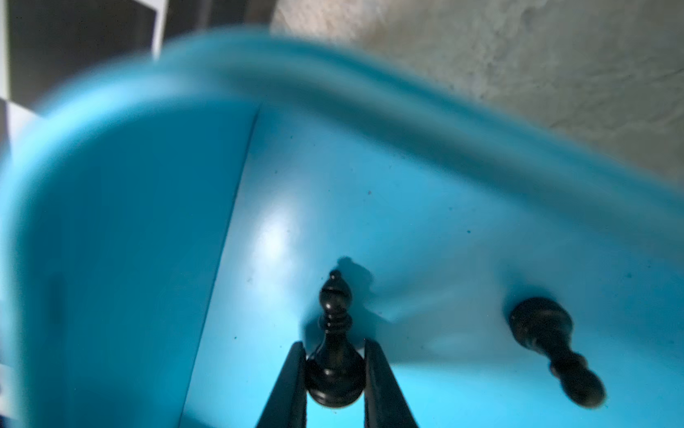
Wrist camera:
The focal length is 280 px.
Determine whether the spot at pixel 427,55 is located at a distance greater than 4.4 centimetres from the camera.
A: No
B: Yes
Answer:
B
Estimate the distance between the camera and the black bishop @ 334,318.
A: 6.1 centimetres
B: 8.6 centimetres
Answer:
B
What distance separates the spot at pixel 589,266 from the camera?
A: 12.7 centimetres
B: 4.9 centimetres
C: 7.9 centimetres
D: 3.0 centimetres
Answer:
C
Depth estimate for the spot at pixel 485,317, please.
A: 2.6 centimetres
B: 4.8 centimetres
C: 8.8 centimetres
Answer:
C
